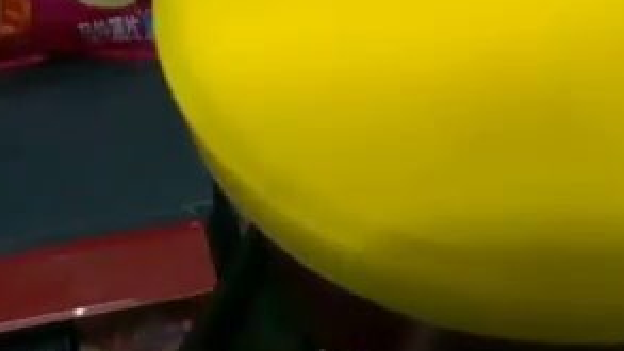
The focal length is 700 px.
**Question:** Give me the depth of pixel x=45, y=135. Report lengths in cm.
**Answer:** About 45.0 centimeters from the camera.

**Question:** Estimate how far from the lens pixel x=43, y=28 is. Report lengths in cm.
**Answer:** I'd estimate 48.5 centimeters.

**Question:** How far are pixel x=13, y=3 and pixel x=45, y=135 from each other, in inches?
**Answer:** ~3.6 inches

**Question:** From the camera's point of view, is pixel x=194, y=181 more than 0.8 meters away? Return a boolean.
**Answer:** False

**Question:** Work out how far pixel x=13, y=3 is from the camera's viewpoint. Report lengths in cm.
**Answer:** That's 47.4 centimeters.

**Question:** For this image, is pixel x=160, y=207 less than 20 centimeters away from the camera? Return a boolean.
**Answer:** False

